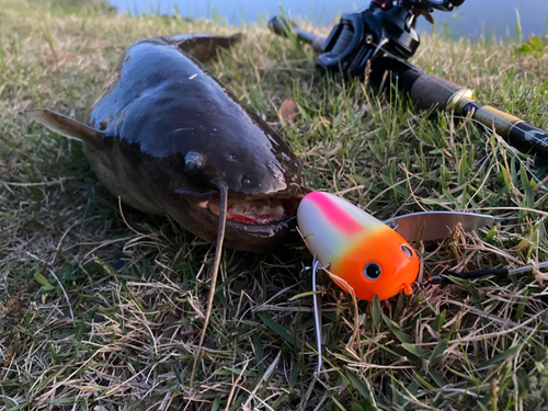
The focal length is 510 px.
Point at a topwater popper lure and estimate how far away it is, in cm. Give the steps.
Position in the image: (356, 247)
Edges: (300, 203), (411, 290)
Apparent span = sqrt((411 - 300)^2 + (290 - 203)^2) = 141 px
Actual span: about 6.0 cm
Distance from the camera = focal length * actual span / apparent span = 510 * 6.0 / 141 = 21.7 cm
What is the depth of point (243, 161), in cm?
24.8
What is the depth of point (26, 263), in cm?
29.2
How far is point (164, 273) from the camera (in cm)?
27.4
